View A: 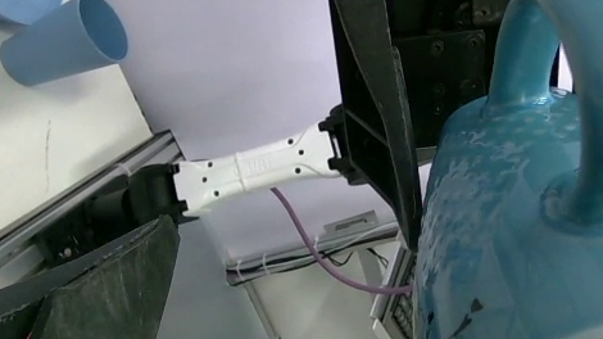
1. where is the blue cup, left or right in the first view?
Left
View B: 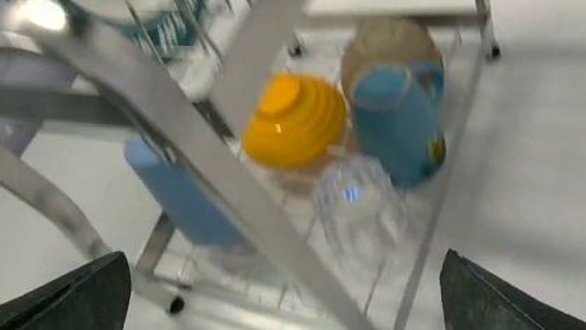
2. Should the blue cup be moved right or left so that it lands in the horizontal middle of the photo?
Left
